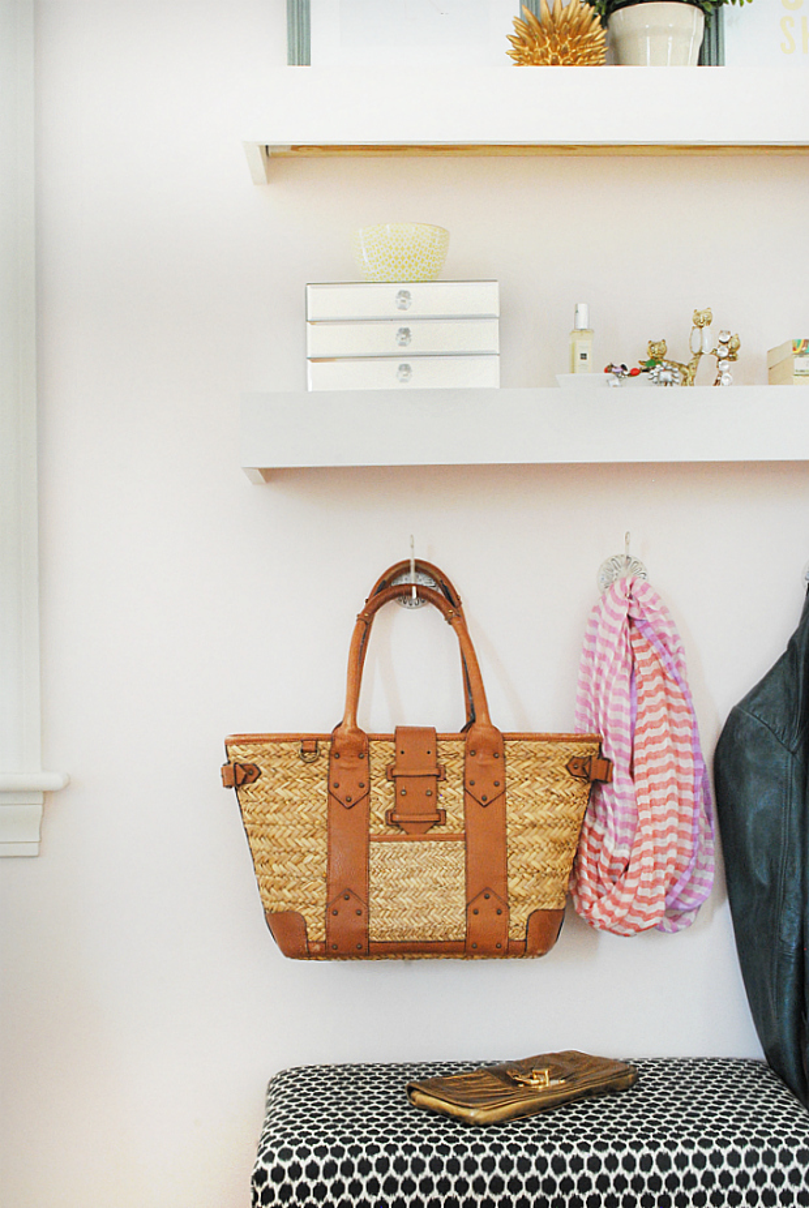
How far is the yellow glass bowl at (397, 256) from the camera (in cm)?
131.3
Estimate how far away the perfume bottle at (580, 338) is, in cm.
134.6
